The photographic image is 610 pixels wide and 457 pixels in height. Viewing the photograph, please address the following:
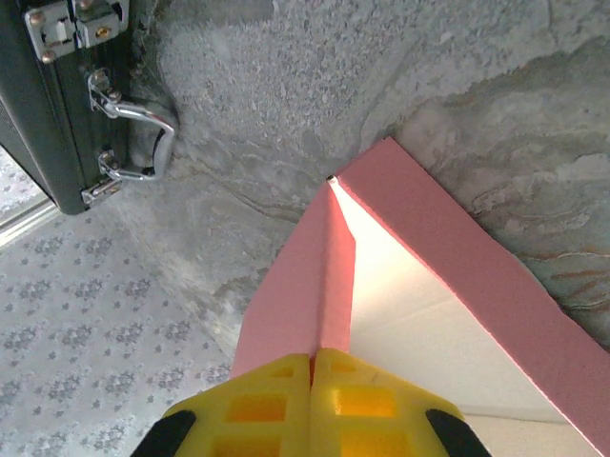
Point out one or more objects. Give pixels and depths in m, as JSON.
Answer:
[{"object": "thin upright pink wall", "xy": [324, 276], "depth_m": 0.120}]

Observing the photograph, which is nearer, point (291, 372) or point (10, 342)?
point (291, 372)

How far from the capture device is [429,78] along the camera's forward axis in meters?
0.101

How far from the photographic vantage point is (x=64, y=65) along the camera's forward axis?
161mm

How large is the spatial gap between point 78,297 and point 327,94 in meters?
0.736

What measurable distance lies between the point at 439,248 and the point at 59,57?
17.0cm

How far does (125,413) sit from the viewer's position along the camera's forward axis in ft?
2.121

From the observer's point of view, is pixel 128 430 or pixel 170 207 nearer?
pixel 170 207

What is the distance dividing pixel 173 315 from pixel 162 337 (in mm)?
45

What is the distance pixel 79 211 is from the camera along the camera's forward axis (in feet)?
1.090

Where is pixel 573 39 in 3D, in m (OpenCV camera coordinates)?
(0.055, -0.039, 0.075)

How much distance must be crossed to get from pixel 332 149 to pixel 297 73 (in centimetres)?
3.0

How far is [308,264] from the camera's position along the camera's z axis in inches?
5.33

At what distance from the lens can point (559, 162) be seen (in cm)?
9.2

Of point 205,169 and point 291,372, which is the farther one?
point 205,169

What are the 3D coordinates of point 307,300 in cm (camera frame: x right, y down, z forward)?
(0.0, 2.4, 12.5)

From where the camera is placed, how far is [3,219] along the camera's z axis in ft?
2.235

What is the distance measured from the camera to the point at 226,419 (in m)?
0.064
